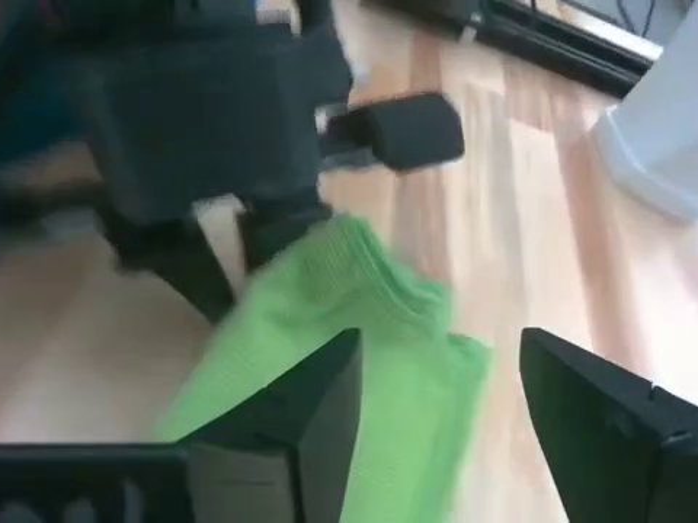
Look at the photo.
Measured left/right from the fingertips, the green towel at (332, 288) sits 3.8 centimeters to the left.
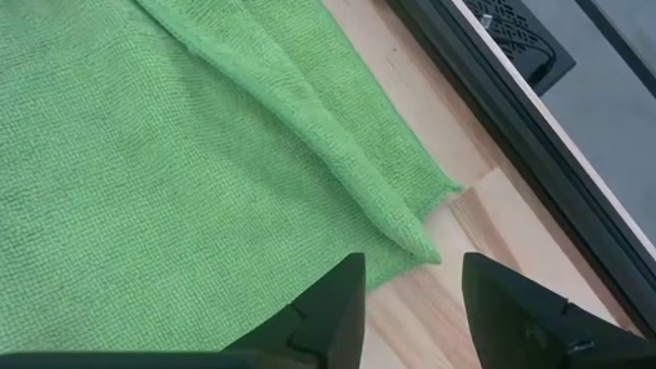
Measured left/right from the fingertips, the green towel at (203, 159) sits 8.9 centimeters to the left.
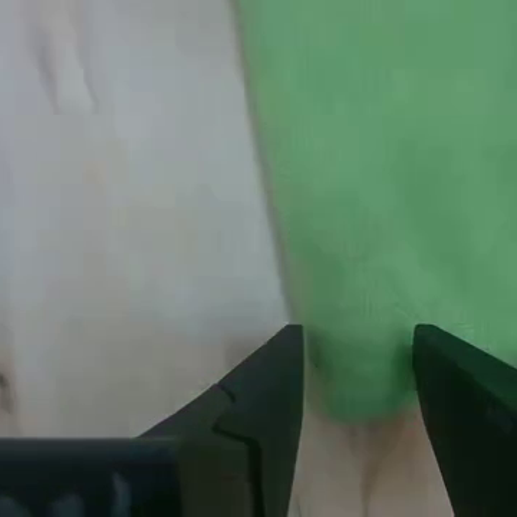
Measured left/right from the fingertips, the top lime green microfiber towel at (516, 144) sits 5.0 centimeters to the right.
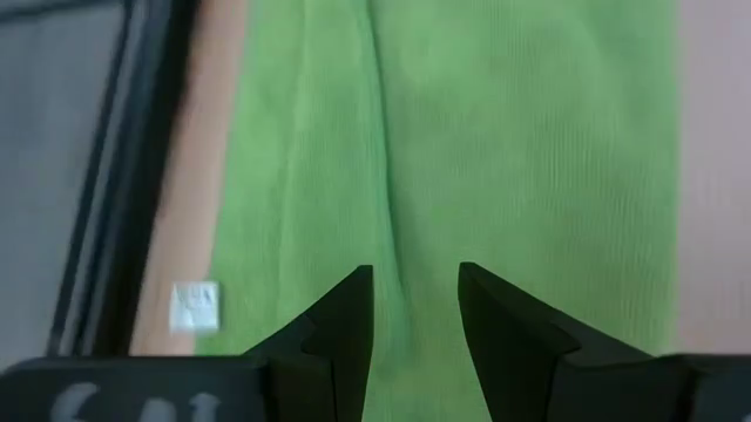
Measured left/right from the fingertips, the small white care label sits 10.1 centimeters to the left.
